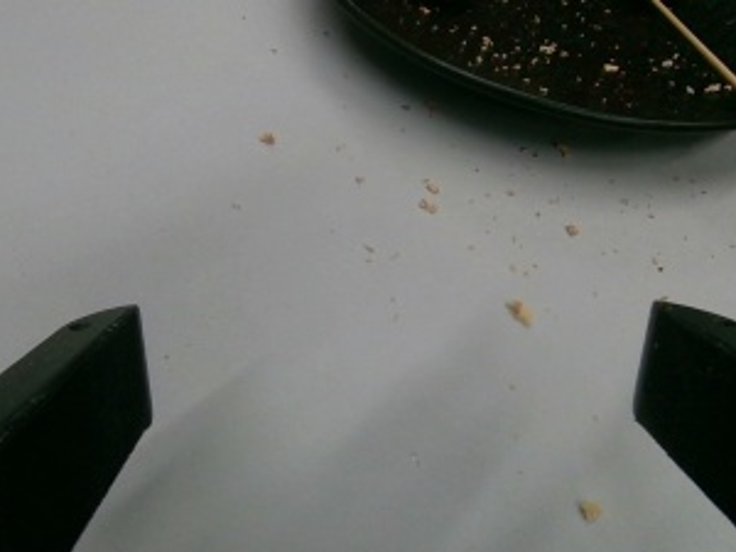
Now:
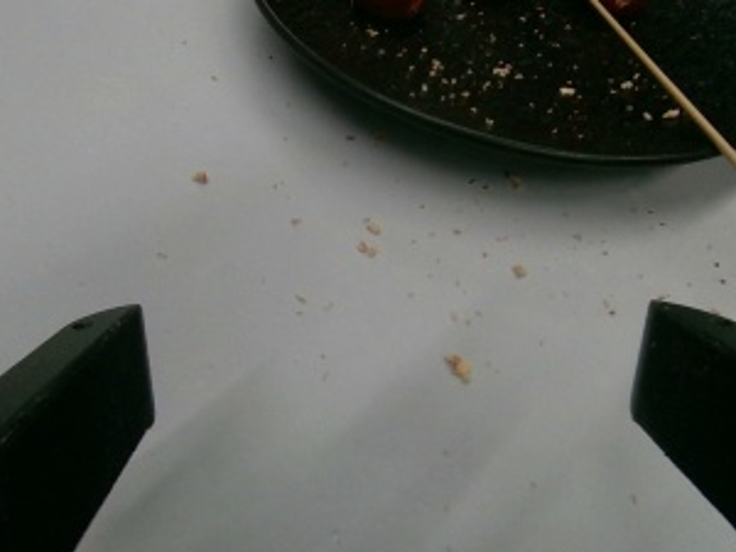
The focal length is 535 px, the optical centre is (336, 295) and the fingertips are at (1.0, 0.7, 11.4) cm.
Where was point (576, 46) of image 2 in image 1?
[616, 28]
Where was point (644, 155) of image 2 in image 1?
[691, 122]
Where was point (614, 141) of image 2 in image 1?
[661, 109]
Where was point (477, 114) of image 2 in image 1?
[529, 83]
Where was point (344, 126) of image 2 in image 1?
[399, 96]
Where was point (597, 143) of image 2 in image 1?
[645, 110]
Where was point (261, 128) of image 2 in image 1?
[321, 96]
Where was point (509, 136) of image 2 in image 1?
[561, 99]
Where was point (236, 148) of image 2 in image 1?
[299, 113]
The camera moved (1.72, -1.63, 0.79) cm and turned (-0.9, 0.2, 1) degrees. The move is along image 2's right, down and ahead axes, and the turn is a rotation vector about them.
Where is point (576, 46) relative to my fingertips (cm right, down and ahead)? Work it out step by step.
In image 1: (616, 28)
Lens distortion: small
With the camera's turn undone = (616, 28) rotated by (0.9, -0.2, -1) degrees = (611, 13)
Parallax in x = 611 - 576 = 35 px
Pixels from centre = 611 - 336 = 275 px
Depth = (focal length * move right - pixels from centre * move ahead) / parallax = (535 * 1.72 - 275 * 0.79) / 35 = (920.2 - 217.25) / 35 = 702.95 / 35 = 20.1 cm
Right of the camera ≈ 9.1 cm
Down from the camera ≈ -9.5 cm
Offset = (right, down, depth) - fingertips = (9.1, -9.5, 20.1) - (1.0, 0.7, 11.4) = (8.1, -10.2, 8.7) cm
Is that point where the fingertips would close? no
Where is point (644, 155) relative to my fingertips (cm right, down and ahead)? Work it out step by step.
In image 1: (691, 122)
Lens distortion: small
With the camera's turn undone = (691, 122) rotated by (0.9, -0.2, -1) degrees = (687, 107)
Parallax in y = 107 - 155 = -48 px
Pixels from centre = 107 - 295 = -188 px
Depth = (focal length * move down - pixels from centre * move ahead) / parallax = (535 * (-1.63) - (-188) * 0.79) / (-48) = (-872.05 - (-148.52)) / (-48) = -723.53 / (-48) = 15.1 cm
Right of the camera = (x - centre x) * depth / focal length = (644 - 336) * 15.1 / 535 = 8.7 cm
Down from the camera = (y - centre y) * depth / focal length = (155 - 295) * 15.1 / 535 = -4.0 cm
Offset = (right, down, depth) - fingertips = (8.7, -4.0, 15.1) - (1.0, 0.7, 11.4) = (7.7, -4.7, 3.7) cm
Is that point where the fingertips would close? no
